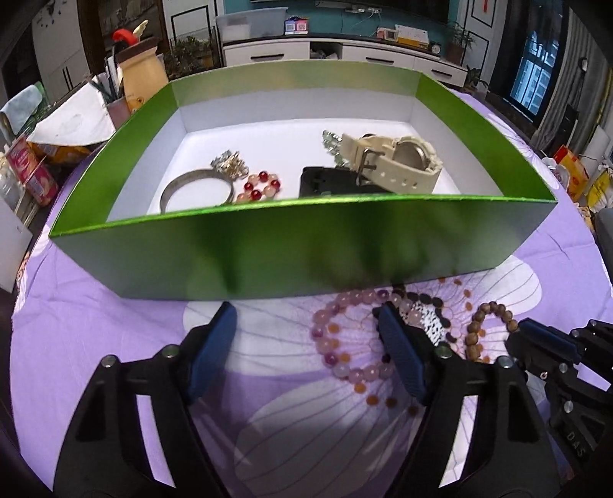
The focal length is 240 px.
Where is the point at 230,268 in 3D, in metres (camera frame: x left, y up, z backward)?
(0.032, -0.011, -0.095)

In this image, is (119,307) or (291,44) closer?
(119,307)

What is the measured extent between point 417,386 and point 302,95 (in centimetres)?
25.8

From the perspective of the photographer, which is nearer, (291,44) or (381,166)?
(381,166)

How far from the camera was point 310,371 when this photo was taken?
10.5cm

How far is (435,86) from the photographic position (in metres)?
0.172

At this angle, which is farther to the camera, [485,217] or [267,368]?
[267,368]

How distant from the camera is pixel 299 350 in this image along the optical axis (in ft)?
0.365

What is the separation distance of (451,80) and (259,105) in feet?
7.320

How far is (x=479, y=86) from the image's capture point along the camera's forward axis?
159.5cm

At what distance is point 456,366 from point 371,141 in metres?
0.161

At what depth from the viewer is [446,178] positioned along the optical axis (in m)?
0.186

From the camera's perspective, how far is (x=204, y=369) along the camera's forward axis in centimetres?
7.2

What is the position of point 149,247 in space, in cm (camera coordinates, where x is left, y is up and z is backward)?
(6.1, -0.2, -7.7)

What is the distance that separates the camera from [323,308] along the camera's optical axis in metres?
0.124

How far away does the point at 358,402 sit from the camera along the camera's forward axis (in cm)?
9.5

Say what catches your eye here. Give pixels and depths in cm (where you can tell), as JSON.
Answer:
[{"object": "black-and-white bead bracelet", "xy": [429, 318]}, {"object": "tan bottle", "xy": [142, 77], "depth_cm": 19.7}, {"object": "cream watch", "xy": [395, 161]}, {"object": "green box", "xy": [307, 245], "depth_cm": 8.5}, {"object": "pink bead bracelet", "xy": [324, 341]}, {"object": "brown wooden bracelet", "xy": [494, 310]}]
